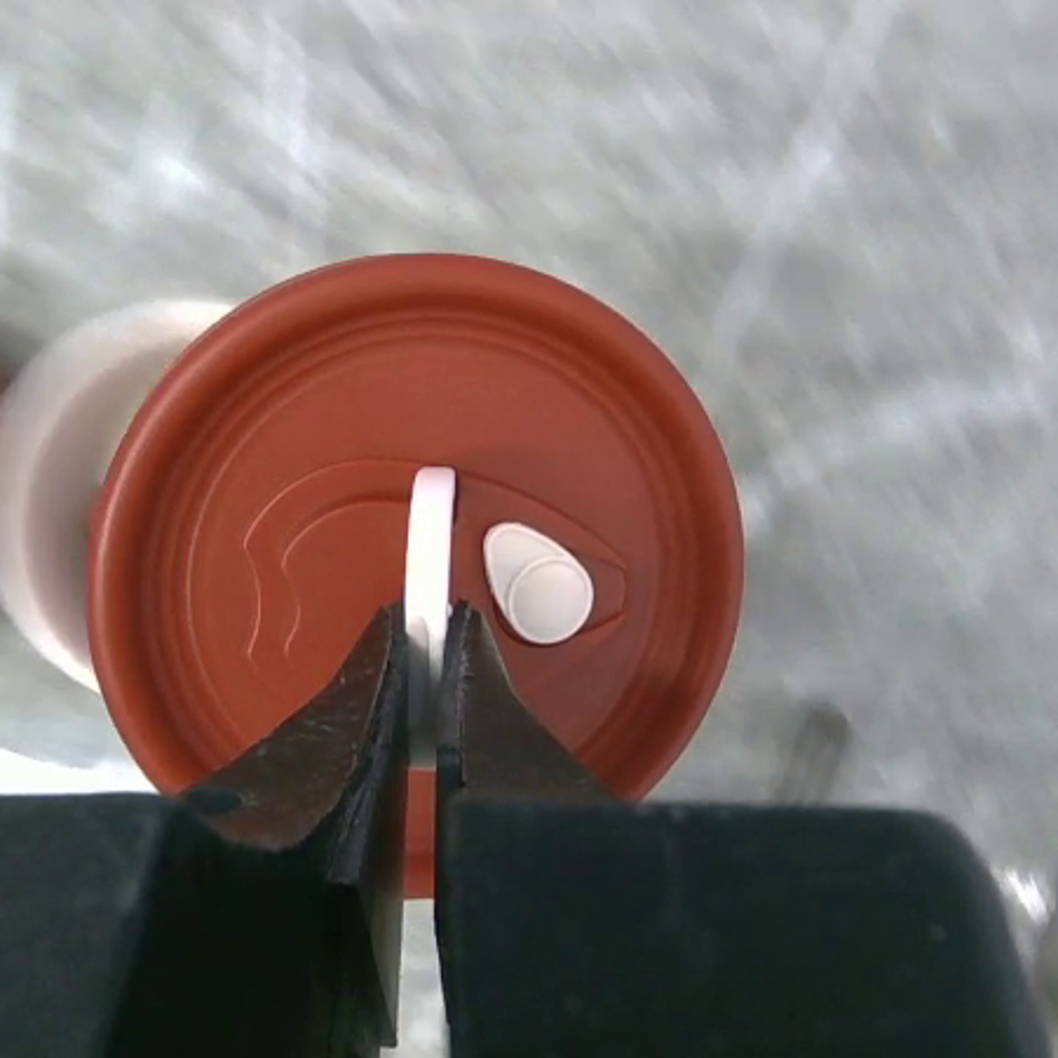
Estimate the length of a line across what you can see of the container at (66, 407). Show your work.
Actual size ≈ 9.4 cm
Opposite edges: (18, 628), (129, 307)
Apparent size = √((129 − 18)² + (628 − 307)²) = 340 px
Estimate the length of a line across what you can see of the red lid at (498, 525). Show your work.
Actual size ≈ 10.9 cm
Opposite edges: (96, 519), (739, 529)
Apparent size = √((739 − 96)² + (529 − 519)²) = 643 px
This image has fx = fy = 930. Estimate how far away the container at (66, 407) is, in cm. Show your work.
Depth = focal length × actual size / apparent size = 930 × 9.4 / 340 = 25.7 cm
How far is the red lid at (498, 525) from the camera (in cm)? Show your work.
Depth = focal length × actual size / apparent size = 930 × 10.9 / 643 = 15.8 cm
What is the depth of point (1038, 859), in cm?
30.4
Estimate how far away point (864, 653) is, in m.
0.30
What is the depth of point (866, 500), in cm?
30.5
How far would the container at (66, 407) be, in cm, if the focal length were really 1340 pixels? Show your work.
Depth = focal length × actual size / apparent size = 1340 × 9.4 / 340 = 37.0 cm
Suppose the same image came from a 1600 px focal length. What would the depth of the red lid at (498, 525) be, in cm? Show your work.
Depth = focal length × actual size / apparent size = 1600 × 10.9 / 643 = 27.1 cm
